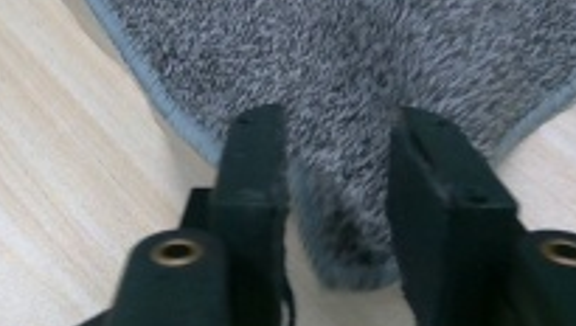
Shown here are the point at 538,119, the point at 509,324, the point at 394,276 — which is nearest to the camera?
the point at 509,324

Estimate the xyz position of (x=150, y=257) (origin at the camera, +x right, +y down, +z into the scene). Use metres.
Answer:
(-0.016, 0.011, 0.071)

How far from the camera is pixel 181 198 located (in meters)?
0.160

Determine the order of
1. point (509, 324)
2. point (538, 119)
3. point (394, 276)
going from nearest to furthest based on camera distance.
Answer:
point (509, 324), point (394, 276), point (538, 119)

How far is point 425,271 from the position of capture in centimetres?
8.4

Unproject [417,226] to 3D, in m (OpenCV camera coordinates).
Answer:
(0.018, 0.009, 0.088)

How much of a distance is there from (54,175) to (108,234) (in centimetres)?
2.4

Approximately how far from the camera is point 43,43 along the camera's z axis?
18.4cm

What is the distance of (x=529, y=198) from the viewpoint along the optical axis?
155mm

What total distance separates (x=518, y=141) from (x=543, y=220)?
0.022m

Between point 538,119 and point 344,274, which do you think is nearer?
point 344,274

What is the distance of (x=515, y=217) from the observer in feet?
0.250

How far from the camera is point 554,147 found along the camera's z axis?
161 millimetres

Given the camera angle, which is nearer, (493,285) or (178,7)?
(493,285)

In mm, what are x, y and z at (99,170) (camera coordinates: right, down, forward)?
(-51, 2, 164)

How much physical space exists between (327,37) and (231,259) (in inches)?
4.12

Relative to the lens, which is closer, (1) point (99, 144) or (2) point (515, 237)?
(2) point (515, 237)

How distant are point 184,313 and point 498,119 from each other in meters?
0.119

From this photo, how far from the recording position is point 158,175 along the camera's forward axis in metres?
0.163

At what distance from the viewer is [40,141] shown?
169mm

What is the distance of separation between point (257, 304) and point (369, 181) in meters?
0.070

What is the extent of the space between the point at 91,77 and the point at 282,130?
9.8cm

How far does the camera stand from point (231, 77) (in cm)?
16.8
